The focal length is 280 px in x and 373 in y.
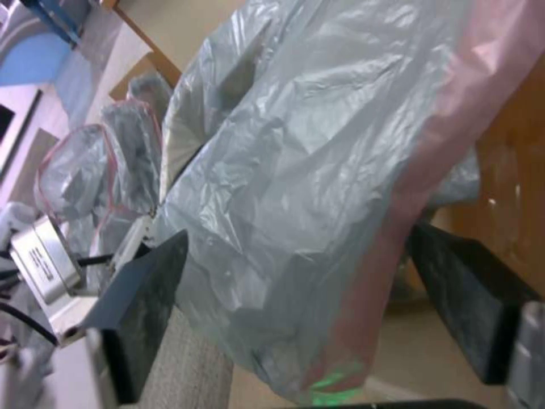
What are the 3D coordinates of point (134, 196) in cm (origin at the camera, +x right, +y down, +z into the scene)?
(-44.7, -2.3, 88.0)

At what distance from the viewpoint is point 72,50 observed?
13.337 feet

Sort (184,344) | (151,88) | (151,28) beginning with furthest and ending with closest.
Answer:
(151,88), (184,344), (151,28)

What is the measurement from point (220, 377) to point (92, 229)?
2.059 feet

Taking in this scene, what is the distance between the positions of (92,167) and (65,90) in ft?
11.868

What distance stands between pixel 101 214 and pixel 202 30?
2.375ft

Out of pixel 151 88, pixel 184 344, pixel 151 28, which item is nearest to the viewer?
pixel 151 28

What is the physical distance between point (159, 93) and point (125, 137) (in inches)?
7.92

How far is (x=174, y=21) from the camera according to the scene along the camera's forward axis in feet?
1.373

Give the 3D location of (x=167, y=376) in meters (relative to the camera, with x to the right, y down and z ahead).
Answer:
(-0.271, 0.324, 0.695)

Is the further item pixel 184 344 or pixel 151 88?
pixel 151 88

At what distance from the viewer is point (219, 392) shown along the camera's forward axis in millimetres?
579

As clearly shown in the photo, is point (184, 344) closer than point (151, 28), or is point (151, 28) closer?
point (151, 28)

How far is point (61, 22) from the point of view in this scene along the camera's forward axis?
12.568 ft

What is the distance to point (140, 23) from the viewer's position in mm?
426

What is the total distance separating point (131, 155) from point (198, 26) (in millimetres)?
574

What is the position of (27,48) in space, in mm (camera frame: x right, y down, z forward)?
(-3460, -1654, 3839)

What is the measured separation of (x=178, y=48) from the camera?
45.8cm

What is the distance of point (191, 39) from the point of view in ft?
1.449

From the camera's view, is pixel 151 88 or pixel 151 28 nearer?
pixel 151 28

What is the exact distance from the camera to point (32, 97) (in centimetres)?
429.3

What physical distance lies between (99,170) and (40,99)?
4.784 meters

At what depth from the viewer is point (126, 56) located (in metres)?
2.138
